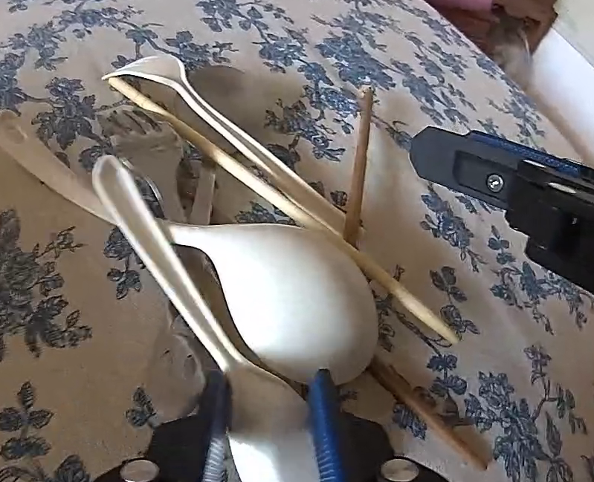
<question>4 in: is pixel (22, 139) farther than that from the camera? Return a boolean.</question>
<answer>true</answer>
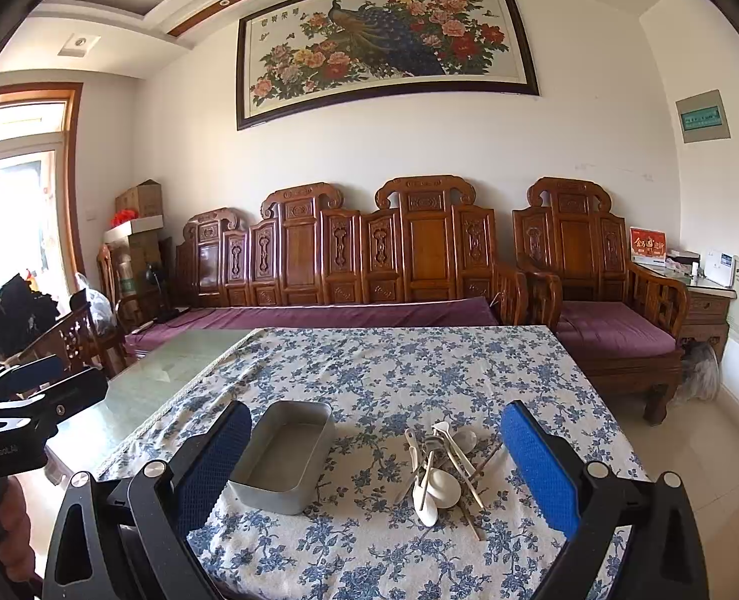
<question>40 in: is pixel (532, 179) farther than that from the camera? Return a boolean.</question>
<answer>true</answer>
